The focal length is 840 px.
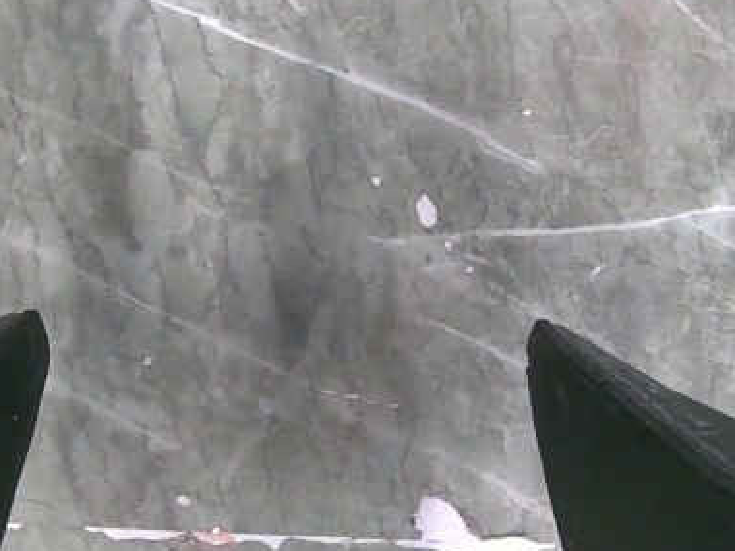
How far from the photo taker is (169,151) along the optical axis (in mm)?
219

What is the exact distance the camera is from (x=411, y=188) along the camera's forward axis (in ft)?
0.73

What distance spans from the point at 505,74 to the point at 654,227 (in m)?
0.06

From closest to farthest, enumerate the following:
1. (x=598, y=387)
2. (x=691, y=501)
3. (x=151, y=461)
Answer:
(x=691, y=501)
(x=598, y=387)
(x=151, y=461)

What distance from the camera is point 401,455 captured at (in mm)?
215

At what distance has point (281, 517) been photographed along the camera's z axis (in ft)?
0.70

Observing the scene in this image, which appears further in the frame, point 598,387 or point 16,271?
point 16,271

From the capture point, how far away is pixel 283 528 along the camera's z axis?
0.21m

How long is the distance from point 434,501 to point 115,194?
0.12 m

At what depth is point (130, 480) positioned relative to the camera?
0.694ft

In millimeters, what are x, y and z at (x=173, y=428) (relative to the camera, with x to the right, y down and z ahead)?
(-50, 39, 213)

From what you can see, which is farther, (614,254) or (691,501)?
(614,254)

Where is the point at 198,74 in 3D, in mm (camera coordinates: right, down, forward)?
(-46, -54, 222)

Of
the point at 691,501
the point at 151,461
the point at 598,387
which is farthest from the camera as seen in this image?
the point at 151,461

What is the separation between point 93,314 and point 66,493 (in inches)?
1.81

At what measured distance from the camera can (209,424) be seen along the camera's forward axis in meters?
0.21

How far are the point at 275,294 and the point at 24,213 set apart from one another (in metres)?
0.07

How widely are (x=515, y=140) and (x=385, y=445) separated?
0.285 feet

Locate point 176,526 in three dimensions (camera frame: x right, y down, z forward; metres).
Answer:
(-0.048, 0.063, 0.211)

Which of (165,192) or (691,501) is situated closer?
(691,501)

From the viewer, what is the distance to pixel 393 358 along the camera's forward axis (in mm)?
217

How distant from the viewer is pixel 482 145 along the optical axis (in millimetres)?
223

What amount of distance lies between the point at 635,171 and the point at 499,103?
0.04 metres
